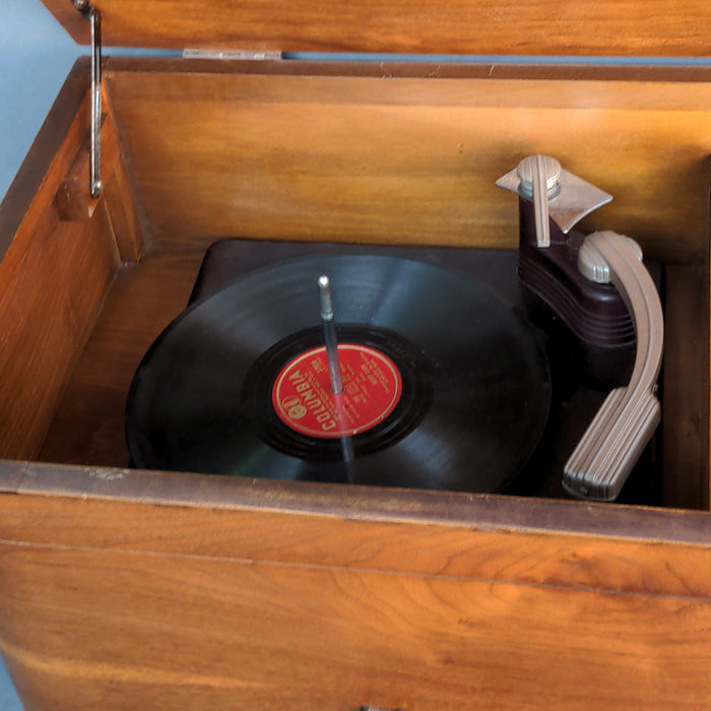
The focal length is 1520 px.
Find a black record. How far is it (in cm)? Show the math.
Position in the image: (376, 319)
Edges: (132, 383), (546, 377)
Apparent span = √((546 - 132)² + (383 - 377)²) = 414 px
Real span ≈ 24.7 cm
Distance = focal length × real span / apparent span = 1520 × 24.7 / 414 = 90.7 cm
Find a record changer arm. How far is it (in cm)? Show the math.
Position in the image: (630, 400)
Edges: (609, 500), (632, 240)
Apparent span = √((632 - 609)² + (500 - 240)²) = 261 px
Real span ≈ 14.2 cm
Distance = focal length × real span / apparent span = 1520 × 14.2 / 261 = 82.7 cm
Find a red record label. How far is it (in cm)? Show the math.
Position in the image: (328, 407)
Edges: (272, 402), (401, 381)
Apparent span = √((401 - 272)² + (402 - 381)²) = 131 px
Real span ≈ 7.9 cm
Distance = focal length × real span / apparent span = 1520 × 7.9 / 131 = 91.7 cm
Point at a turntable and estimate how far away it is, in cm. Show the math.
Position in the image: (414, 363)
Edges: (130, 391), (662, 338)
Apparent span = √((662 - 130)² + (391 - 338)²) = 535 px
Real span ≈ 32.1 cm
Distance = focal length × real span / apparent span = 1520 × 32.1 / 535 = 91.2 cm
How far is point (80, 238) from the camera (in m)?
0.986
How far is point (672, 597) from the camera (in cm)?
74.6
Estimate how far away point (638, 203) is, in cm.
96.9
